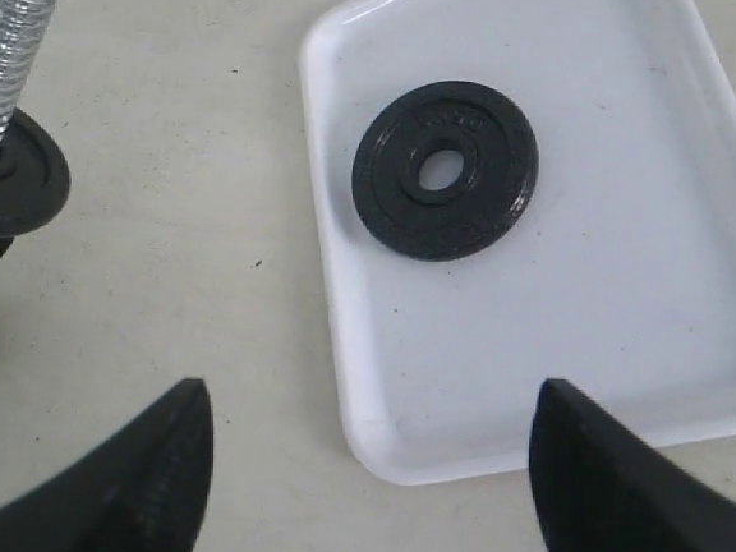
Estimate how far from the lens the tray near [633, 359] is. Answer in centimetres. Roughly is fine. Tell me briefly.
Answer: The scene depth at the tray near [633, 359] is 26 cm.
Can you tell if point [513, 88] is closer to the camera than point [482, 509]? Answer yes or no.
Answer: no
Estimate the true distance between the black plate near [444, 169] and the tray near [633, 359]. Answer in centimetres. Roughly is fine. Answer in a sentence.
Answer: The distance of the black plate near [444, 169] from the tray near [633, 359] is about 13 cm.
I want to know how far the black plate near [444, 169] is from the camera. Answer in centimetres. Roughly is fine. Answer in a sentence.
Answer: The black plate near [444, 169] appears at a camera distance of 32 cm.
